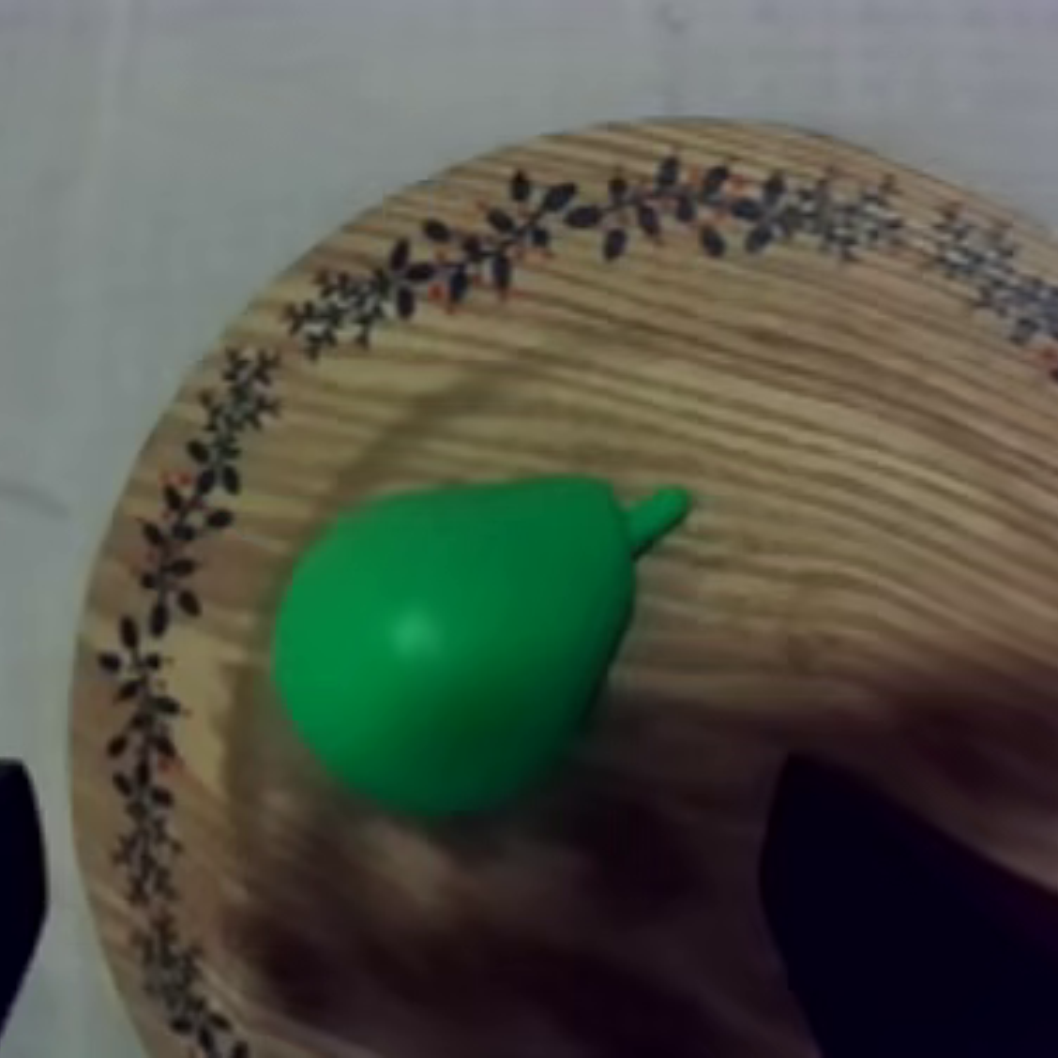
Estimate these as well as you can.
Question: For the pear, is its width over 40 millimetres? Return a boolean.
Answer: true

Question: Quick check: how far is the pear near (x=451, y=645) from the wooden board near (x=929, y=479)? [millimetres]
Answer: About 119 millimetres apart.

